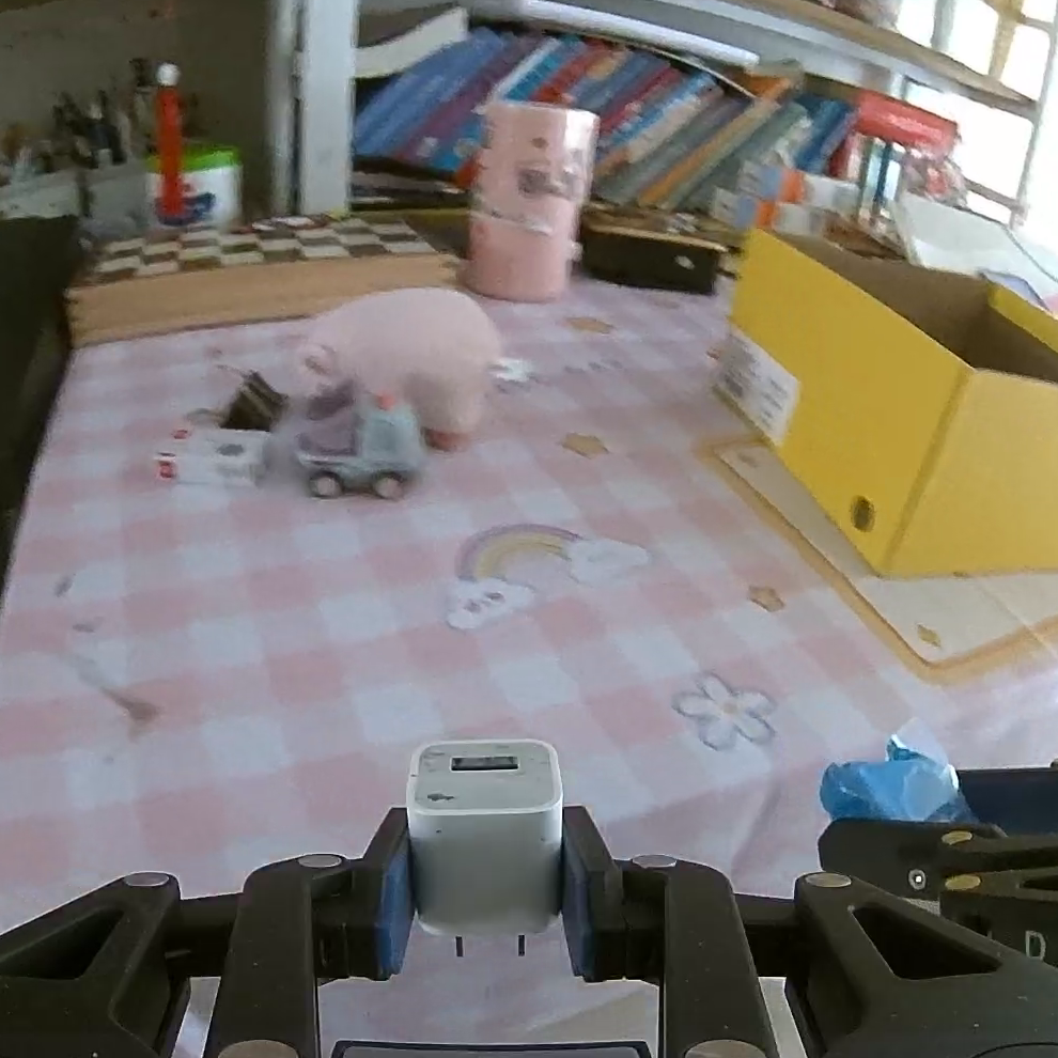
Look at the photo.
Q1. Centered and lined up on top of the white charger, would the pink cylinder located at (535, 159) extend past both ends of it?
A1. yes

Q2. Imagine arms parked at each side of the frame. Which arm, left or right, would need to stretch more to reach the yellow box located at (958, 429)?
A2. left

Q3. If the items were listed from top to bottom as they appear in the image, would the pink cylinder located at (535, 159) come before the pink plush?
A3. yes

